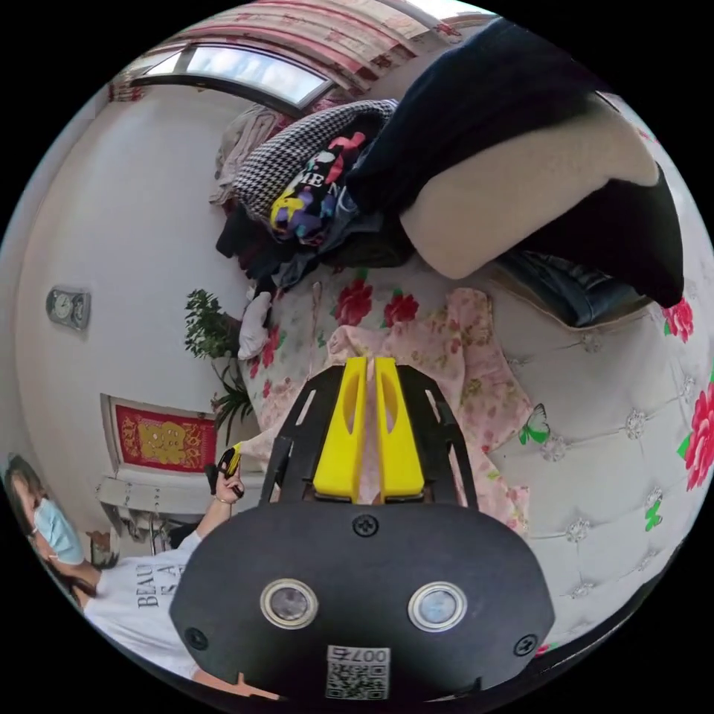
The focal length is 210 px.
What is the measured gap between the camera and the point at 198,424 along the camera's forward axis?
65.81 inches

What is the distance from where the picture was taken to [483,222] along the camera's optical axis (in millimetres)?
198

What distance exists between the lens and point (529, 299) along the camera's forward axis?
269 mm

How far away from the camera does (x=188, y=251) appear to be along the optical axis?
110.7cm

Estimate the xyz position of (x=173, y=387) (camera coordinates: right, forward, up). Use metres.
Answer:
(-1.530, 1.316, -0.202)

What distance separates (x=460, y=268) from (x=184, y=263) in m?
1.779

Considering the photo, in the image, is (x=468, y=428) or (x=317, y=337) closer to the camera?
(x=468, y=428)

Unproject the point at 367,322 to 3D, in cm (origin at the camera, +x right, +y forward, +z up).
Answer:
(2.3, 54.9, 10.9)

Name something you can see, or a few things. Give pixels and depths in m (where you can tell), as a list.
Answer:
- skirt (454, 349): 0.354 m
- flowered cover (610, 446)
- clock (68, 306)

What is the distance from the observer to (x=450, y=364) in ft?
1.150

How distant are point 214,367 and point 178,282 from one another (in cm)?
72.3

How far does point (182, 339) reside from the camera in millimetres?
1288

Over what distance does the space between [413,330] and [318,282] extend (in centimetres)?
54.1

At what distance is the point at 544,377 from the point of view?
23.7 cm

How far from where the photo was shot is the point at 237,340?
3.968ft

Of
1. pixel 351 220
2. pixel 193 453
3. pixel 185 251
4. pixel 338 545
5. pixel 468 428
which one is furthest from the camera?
pixel 193 453

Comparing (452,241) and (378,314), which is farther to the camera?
(378,314)

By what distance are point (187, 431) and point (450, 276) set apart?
241.7 cm
